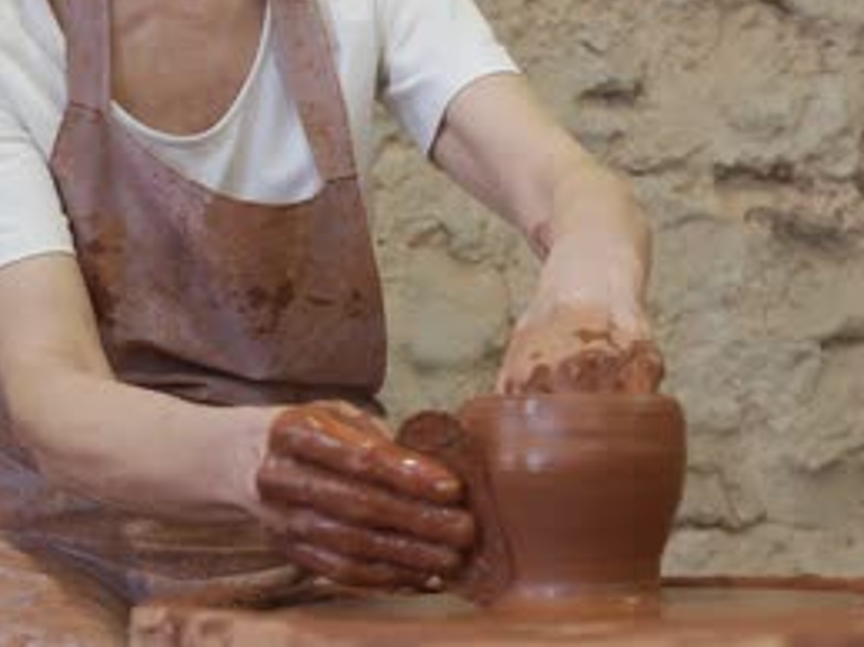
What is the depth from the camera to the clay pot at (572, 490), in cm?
159.6
